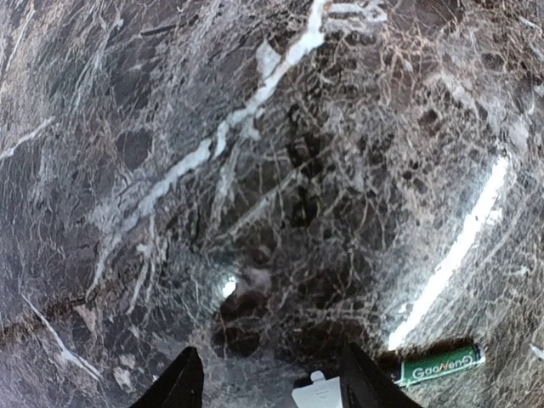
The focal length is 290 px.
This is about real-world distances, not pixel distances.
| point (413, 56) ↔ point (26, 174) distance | 7 inches |
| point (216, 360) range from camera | 4 inches |
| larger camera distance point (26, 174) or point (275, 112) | point (26, 174) |
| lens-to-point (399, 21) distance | 3 inches |
